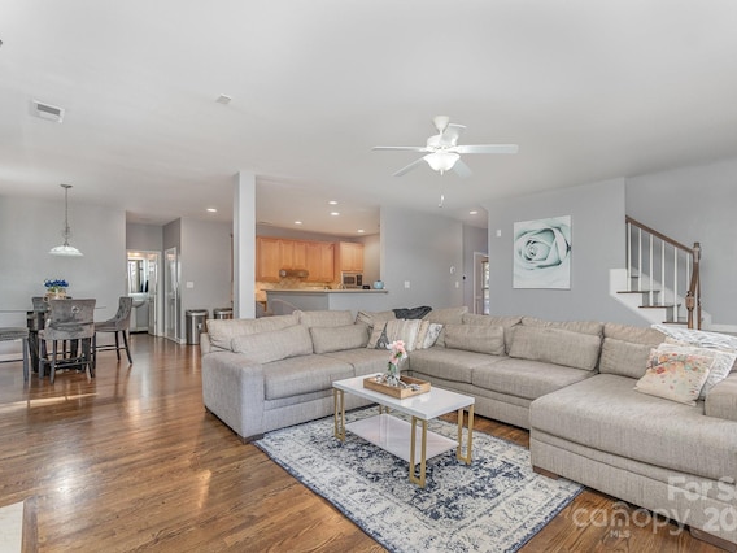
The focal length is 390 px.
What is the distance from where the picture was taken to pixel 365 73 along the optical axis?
8.16 feet

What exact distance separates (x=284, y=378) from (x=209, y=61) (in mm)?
2332

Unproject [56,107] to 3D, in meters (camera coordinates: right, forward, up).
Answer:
(-2.35, 3.06, 1.28)

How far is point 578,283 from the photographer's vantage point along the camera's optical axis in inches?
208

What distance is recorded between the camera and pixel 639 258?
16.7 ft

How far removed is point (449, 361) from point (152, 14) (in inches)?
132

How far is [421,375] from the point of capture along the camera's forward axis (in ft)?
13.3

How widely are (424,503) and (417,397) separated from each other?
694mm

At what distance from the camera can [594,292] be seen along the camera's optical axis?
513 cm

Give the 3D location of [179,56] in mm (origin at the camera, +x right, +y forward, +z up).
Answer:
(-1105, 2346, 1295)

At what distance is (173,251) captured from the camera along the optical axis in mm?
8607

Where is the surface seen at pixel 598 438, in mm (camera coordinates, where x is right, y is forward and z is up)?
(1341, 2193, -938)

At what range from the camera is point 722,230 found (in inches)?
177

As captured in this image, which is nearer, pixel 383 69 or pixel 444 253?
pixel 383 69

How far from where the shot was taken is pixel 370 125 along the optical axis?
3292 millimetres

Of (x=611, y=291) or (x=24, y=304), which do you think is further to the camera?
(x=24, y=304)

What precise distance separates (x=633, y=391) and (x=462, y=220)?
5.97 m

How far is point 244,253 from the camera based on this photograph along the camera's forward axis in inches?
185

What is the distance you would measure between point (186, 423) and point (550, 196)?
5.35 meters

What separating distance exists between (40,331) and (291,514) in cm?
499

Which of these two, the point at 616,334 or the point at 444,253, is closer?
the point at 616,334

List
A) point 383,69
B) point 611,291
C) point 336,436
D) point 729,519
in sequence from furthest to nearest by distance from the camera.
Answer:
point 611,291, point 336,436, point 383,69, point 729,519

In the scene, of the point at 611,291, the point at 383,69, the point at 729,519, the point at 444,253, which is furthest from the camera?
the point at 444,253
